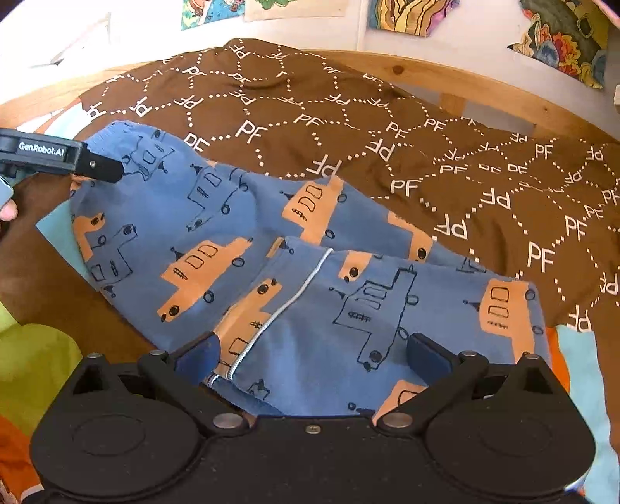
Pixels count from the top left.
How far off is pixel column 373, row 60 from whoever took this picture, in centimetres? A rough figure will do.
about 43cm
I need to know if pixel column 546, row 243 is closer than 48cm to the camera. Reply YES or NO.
YES
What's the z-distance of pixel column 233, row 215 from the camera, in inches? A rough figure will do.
about 10in
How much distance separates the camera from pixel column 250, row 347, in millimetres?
about 149mm
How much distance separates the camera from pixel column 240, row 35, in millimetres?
about 542mm
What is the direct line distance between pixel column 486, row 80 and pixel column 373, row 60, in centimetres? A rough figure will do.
about 21cm
